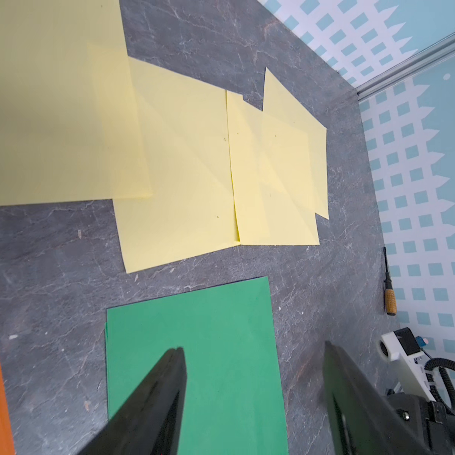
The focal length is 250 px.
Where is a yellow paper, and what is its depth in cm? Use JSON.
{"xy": [177, 225], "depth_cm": 25.0}
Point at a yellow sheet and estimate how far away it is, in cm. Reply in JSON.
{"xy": [268, 147], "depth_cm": 37.9}
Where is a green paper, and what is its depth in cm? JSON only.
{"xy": [215, 321], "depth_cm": 26.2}
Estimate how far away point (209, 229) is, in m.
0.28
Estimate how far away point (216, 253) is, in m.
0.28
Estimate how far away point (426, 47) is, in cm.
65.2
